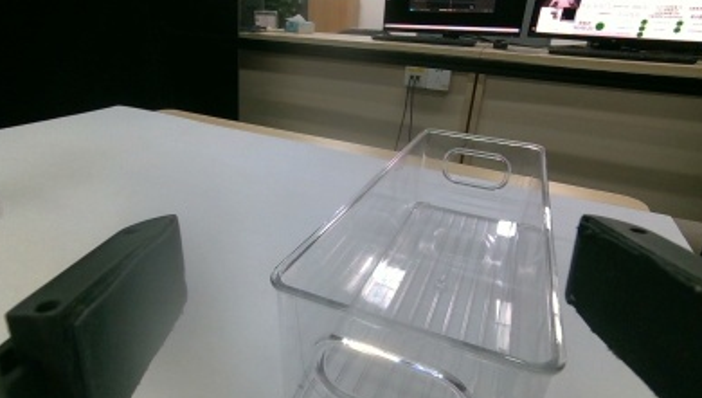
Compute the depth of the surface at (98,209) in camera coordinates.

335 millimetres

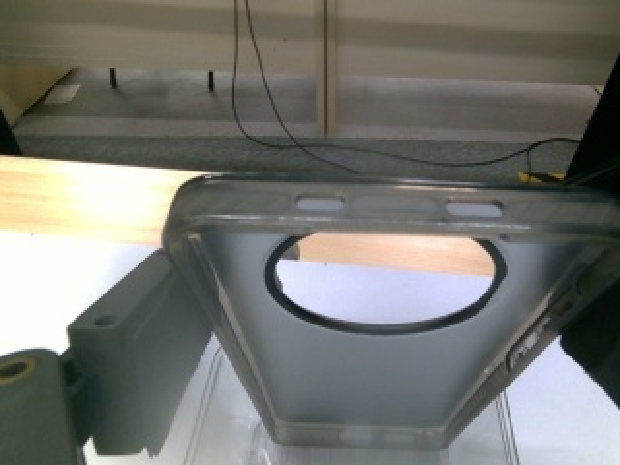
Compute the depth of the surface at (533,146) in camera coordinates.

1474 millimetres

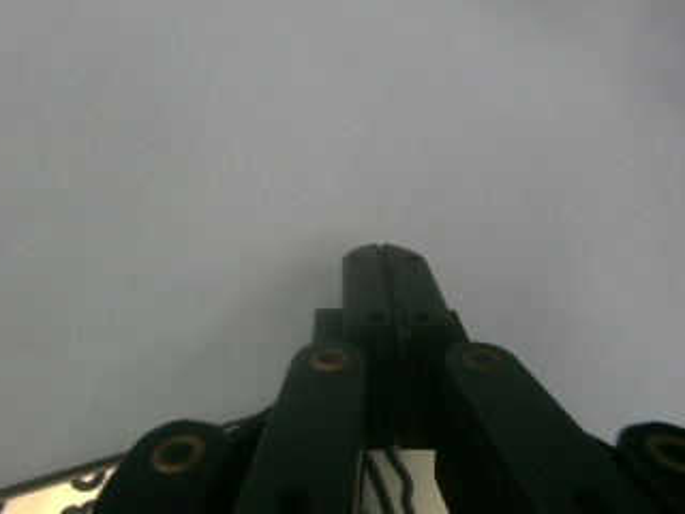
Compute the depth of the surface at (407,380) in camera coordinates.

74 millimetres

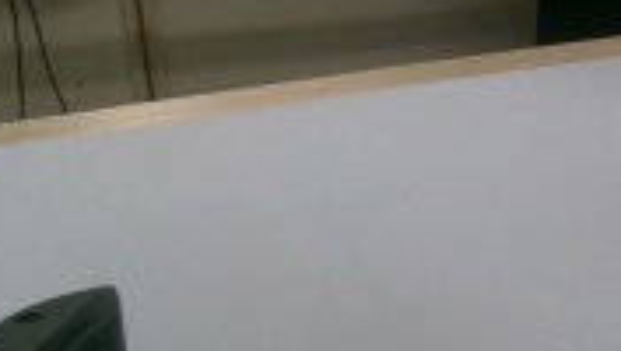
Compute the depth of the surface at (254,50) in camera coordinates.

1666 millimetres

